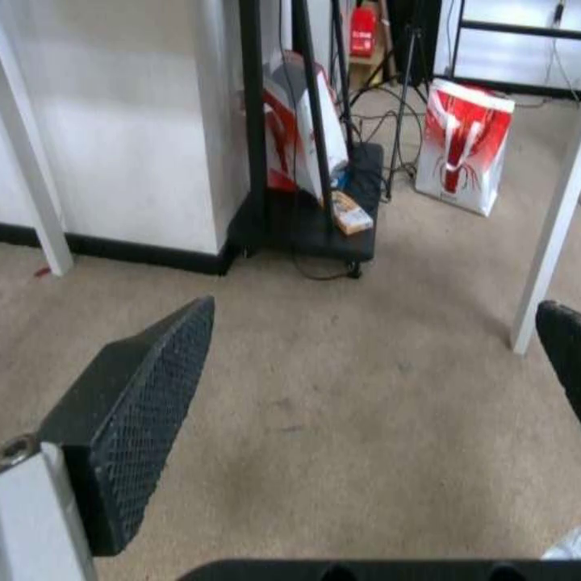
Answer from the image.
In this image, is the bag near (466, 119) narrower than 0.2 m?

No.

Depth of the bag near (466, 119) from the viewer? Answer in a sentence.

The bag near (466, 119) sits 1343 mm from the camera.

